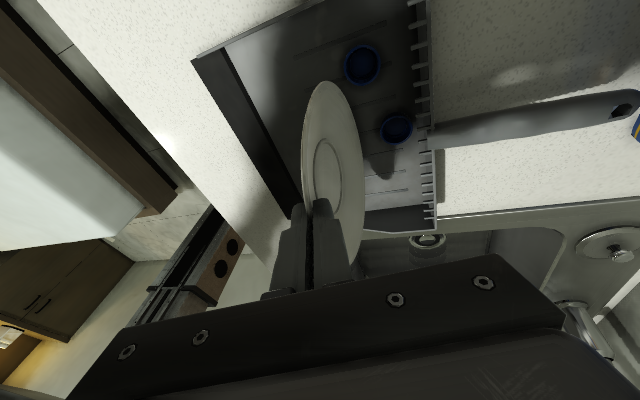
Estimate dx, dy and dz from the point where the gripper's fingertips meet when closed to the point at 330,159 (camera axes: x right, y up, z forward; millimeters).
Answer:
(13, 45, 51)

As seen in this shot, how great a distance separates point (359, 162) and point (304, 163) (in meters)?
0.138

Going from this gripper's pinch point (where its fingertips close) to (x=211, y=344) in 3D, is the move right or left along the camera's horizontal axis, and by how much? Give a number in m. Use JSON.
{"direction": "left", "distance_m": 0.023}

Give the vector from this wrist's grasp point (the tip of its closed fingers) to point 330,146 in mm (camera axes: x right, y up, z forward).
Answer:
(13, 57, 52)

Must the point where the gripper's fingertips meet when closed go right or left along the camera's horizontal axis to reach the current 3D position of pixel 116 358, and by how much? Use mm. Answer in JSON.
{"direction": "left", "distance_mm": 49}

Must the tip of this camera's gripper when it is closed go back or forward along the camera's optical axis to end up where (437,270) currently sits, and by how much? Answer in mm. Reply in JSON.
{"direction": "back", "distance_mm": 92}

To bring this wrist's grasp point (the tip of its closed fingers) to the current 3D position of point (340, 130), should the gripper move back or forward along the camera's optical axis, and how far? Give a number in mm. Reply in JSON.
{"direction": "forward", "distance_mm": 62}

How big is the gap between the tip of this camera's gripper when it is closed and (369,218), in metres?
0.184

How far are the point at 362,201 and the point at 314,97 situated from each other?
137mm

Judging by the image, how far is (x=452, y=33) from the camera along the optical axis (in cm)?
18.7

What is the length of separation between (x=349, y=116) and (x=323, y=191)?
0.085 meters

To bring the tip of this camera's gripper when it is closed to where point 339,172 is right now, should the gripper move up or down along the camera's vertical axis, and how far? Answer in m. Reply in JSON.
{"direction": "up", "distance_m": 0.036}

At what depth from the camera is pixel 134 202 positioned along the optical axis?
4.874ft

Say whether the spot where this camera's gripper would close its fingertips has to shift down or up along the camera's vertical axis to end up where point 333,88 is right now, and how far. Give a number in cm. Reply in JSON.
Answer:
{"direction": "up", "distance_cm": 9.5}

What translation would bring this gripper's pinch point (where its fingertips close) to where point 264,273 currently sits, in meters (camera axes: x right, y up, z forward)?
(-0.482, -0.635, 1.861)

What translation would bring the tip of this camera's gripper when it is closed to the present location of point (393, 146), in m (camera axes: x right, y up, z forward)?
(0.087, 0.069, 0.106)

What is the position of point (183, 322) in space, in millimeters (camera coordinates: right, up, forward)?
(-39, -35, 65)

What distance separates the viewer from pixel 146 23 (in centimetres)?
21.9

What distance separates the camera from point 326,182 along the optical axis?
19.2 cm

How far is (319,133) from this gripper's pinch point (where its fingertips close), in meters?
0.065
